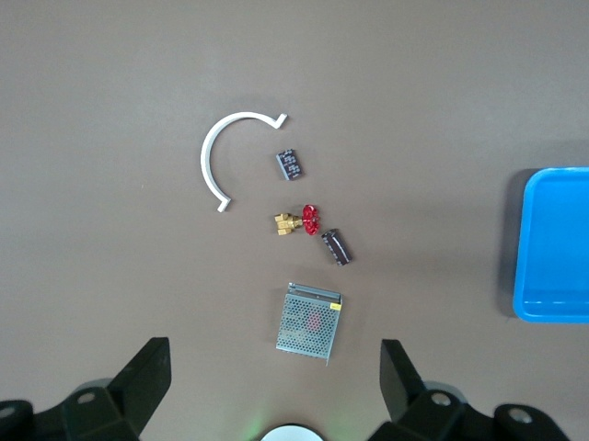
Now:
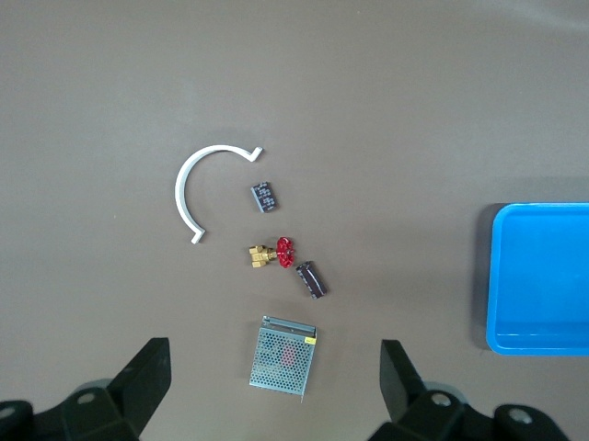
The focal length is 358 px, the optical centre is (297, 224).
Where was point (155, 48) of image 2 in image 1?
[176, 12]
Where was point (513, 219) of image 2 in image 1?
[547, 184]
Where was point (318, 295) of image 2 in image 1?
[344, 262]
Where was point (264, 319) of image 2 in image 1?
[290, 286]
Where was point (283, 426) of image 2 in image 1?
[309, 388]
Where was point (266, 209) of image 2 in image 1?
[291, 177]
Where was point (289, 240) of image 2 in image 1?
[314, 207]
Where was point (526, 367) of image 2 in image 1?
[553, 335]
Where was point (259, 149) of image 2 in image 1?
[283, 115]
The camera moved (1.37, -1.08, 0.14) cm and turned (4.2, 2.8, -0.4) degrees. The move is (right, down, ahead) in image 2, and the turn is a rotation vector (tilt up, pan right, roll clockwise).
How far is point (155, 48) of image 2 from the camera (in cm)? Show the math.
Match in image 1: (176, 12)
Lens distortion: small
Without the rotation = (176, 12) rotated by (-4.2, -2.8, 0.4) degrees = (163, 42)
Disparity in x = 163 - 155 = 8 px, too small to triangulate
Depth ≈ 59.6 cm
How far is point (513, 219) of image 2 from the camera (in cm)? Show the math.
Match in image 1: (547, 184)
Lens distortion: small
Without the rotation = (547, 184) rotated by (-4.2, -2.8, 0.4) degrees = (521, 213)
Disparity in x = 521 - 513 = 8 px, too small to triangulate
Depth ≈ 61.1 cm
